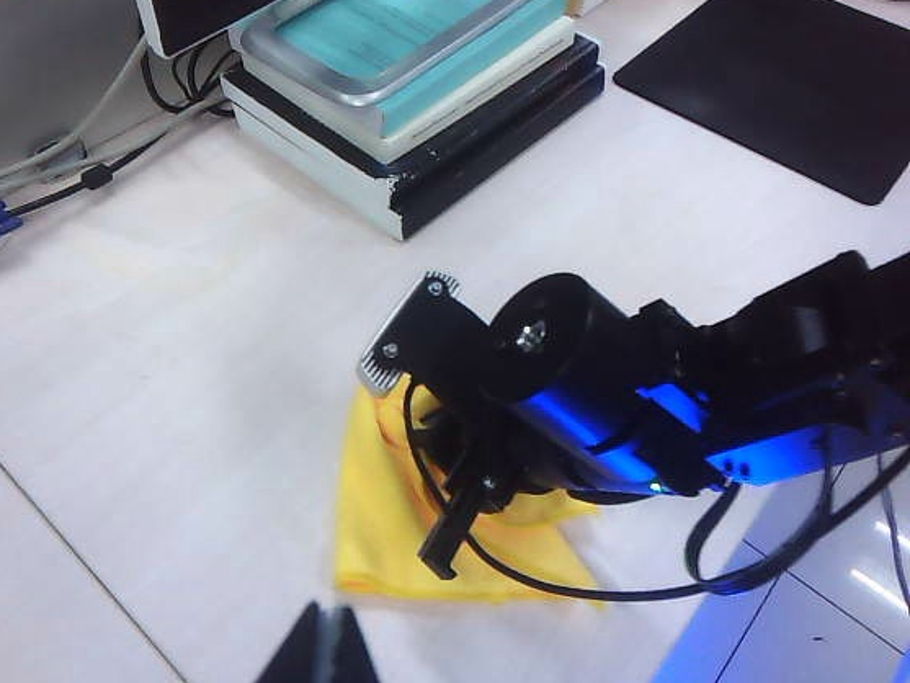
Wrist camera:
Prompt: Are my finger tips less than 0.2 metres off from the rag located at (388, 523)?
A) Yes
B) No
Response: B

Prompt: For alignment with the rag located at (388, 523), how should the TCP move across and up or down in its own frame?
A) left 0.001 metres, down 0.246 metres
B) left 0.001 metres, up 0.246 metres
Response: A

